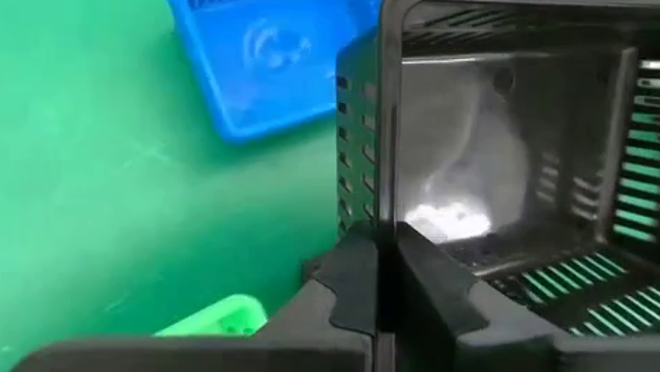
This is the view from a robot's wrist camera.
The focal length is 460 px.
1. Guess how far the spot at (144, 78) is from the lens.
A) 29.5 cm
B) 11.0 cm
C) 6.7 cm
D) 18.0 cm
A) 29.5 cm
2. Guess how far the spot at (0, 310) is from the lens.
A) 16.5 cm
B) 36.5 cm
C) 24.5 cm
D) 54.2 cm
C) 24.5 cm
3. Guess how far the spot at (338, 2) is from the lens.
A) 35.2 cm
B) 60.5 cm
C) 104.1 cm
A) 35.2 cm
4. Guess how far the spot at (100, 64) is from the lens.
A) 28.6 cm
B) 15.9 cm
A) 28.6 cm
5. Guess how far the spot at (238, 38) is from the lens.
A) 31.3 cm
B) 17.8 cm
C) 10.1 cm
A) 31.3 cm
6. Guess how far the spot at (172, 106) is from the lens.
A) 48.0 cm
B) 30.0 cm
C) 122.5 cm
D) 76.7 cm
B) 30.0 cm
